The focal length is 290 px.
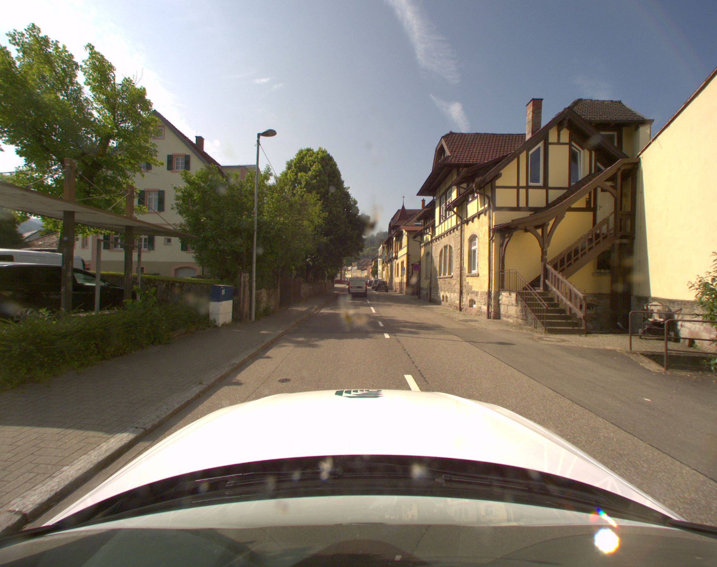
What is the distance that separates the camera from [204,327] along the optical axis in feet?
25.0

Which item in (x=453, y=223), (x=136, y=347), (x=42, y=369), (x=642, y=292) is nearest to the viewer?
(x=42, y=369)

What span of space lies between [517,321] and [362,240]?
1885 centimetres

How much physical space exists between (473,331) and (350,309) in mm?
6928

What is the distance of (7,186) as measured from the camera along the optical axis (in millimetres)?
4163

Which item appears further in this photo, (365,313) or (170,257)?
(170,257)

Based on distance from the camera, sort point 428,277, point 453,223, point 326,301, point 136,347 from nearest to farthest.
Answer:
point 136,347, point 453,223, point 326,301, point 428,277

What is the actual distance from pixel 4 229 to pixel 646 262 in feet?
216

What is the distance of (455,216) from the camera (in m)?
16.5

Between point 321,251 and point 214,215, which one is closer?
point 214,215

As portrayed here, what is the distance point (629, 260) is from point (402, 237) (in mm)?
27697

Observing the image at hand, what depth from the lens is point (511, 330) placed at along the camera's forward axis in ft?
30.3

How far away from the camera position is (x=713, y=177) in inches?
257

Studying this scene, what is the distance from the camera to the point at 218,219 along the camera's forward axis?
9.49 meters

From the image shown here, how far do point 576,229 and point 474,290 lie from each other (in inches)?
185

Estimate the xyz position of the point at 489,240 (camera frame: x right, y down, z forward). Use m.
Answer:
(5.56, -1.81, 12.27)

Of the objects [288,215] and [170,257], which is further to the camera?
[170,257]

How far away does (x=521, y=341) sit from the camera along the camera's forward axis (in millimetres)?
7424

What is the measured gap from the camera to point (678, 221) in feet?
26.0

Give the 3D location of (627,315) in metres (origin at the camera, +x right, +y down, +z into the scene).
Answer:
(10.02, 1.19, 10.83)

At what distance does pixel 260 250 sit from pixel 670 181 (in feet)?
41.7

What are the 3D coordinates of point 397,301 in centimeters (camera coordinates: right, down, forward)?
(286, 131, 2090)

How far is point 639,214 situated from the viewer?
10458mm
